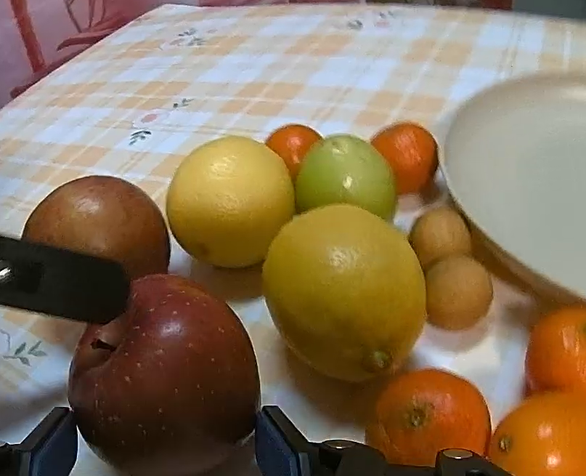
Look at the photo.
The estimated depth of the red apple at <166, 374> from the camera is 12.1 cm.
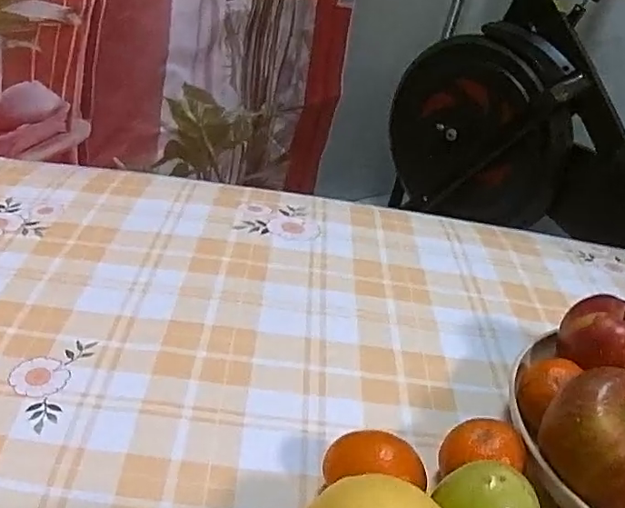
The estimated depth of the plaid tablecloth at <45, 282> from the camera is 38.3 cm.
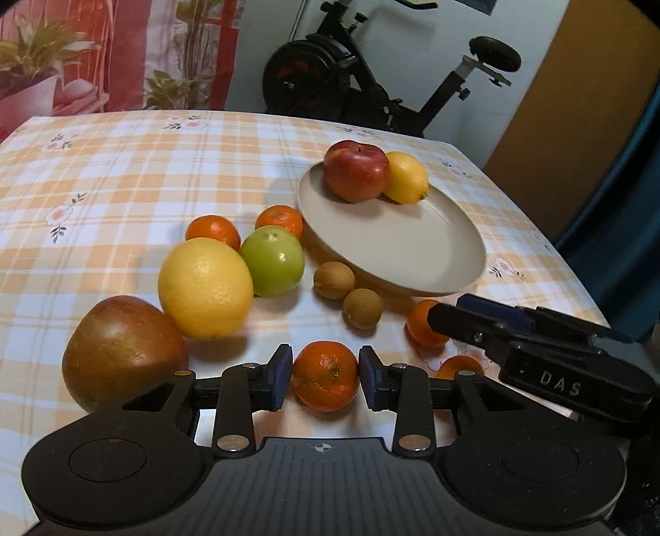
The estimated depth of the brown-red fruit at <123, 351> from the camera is 10.6 cm.
